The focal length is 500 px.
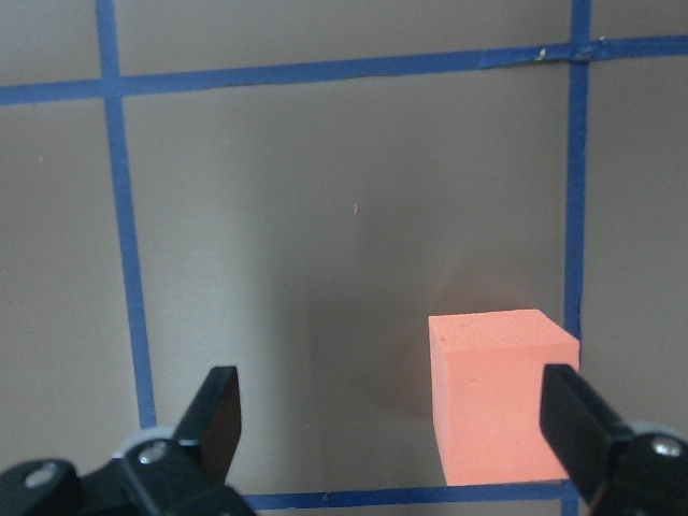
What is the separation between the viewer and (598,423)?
11.1 centimetres

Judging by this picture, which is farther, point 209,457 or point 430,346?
point 430,346

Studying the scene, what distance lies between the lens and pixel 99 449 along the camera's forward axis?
0.294 m

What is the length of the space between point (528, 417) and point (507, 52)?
17.8 cm

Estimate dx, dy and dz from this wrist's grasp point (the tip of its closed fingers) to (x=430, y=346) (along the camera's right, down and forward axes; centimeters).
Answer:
(3.1, 1.0, 11.3)

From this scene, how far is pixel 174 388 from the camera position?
0.287 metres

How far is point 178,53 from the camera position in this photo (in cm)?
26.3

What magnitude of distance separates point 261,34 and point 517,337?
0.646 feet

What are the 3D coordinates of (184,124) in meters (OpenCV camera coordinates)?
(-0.090, -0.070, 0.267)

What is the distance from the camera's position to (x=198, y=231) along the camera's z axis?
0.901 feet

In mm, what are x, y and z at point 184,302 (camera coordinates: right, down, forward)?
(-94, 26, 280)

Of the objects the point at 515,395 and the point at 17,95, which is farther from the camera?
the point at 17,95

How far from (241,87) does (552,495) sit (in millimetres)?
284

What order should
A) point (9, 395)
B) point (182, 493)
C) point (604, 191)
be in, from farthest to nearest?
1. point (9, 395)
2. point (604, 191)
3. point (182, 493)

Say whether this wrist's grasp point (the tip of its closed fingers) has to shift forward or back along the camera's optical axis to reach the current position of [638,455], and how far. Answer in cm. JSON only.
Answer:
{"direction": "back", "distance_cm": 6.2}

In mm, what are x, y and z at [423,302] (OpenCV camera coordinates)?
(38, 25, 275)

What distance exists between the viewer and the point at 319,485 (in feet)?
0.955

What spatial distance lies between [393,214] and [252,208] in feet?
0.251

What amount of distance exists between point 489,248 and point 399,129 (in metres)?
0.080

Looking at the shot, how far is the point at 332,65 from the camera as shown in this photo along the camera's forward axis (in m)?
0.260

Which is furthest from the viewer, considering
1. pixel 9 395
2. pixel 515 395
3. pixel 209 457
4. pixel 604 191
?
pixel 9 395

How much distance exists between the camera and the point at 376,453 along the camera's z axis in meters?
0.287

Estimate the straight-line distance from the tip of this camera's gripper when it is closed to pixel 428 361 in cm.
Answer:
12.6

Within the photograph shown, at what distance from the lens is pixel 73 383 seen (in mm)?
289

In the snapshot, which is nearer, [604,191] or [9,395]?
[604,191]

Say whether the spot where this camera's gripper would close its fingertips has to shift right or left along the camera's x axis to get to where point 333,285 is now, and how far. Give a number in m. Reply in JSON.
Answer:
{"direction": "left", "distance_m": 0.022}

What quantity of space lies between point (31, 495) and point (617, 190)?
0.895 feet
